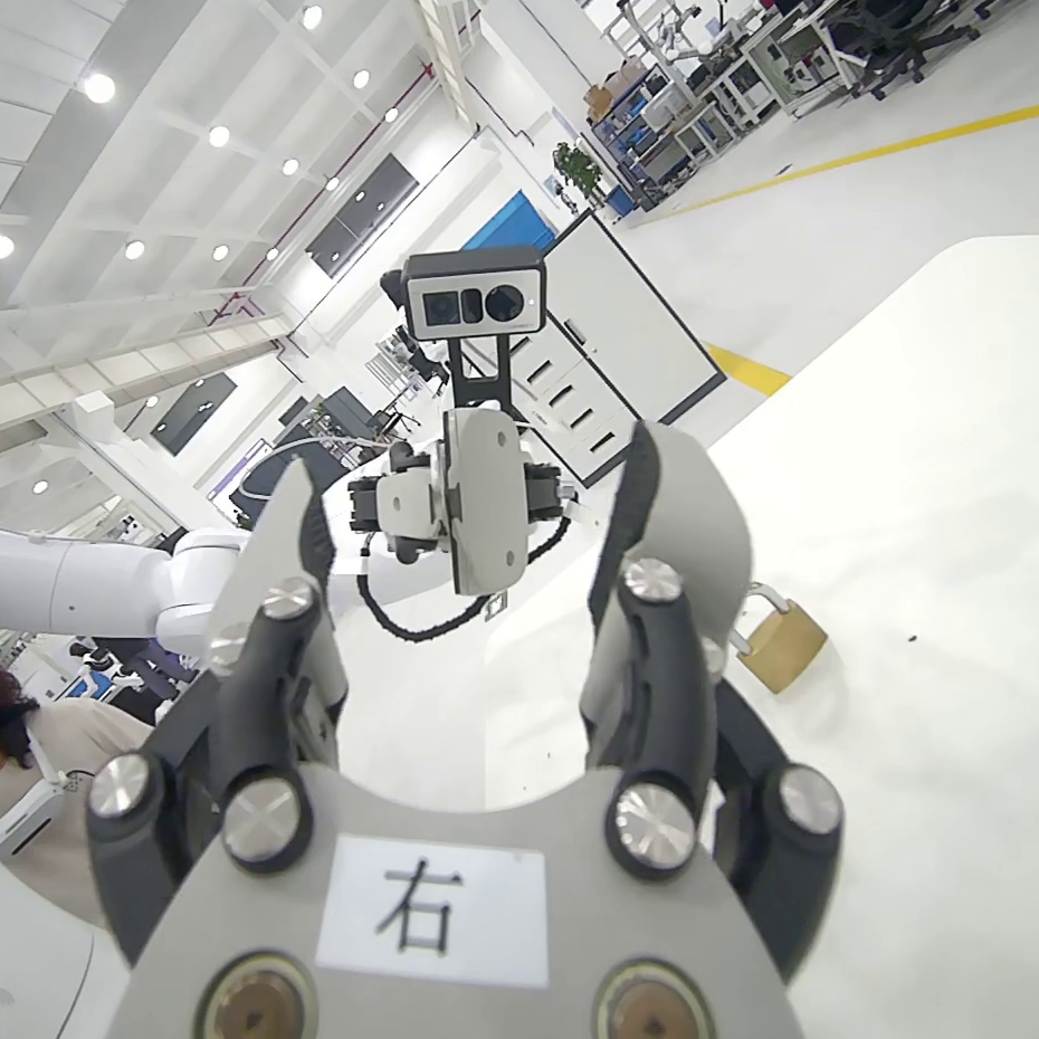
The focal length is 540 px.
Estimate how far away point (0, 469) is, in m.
4.472
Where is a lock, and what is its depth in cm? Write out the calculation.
Pixel: (781, 647)
Opposite edges: (743, 662), (799, 606)
Size in pixels = sqrt((799 - 743)^2 + (662 - 606)^2) = 79 px
True size: about 4.2 cm
Depth = focal length * true size / size in pixels = 540 * 4.2 / 79 = 28.7 cm
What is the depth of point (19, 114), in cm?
290.6
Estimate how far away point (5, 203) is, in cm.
328.6
